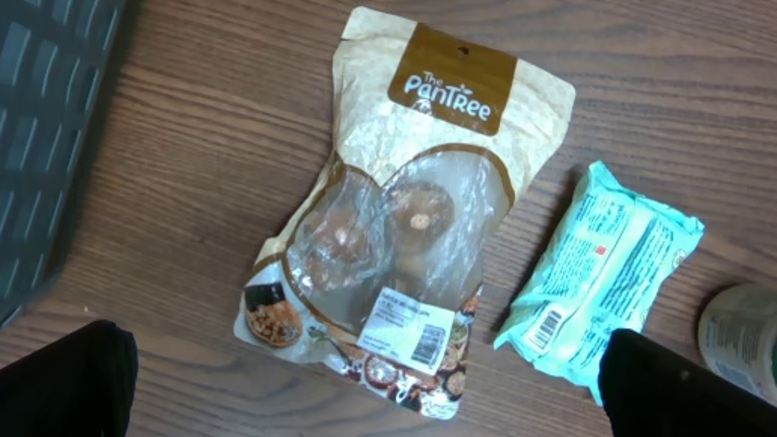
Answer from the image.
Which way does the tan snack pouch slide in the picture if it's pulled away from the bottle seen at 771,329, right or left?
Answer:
left
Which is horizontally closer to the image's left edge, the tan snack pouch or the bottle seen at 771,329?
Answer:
the tan snack pouch
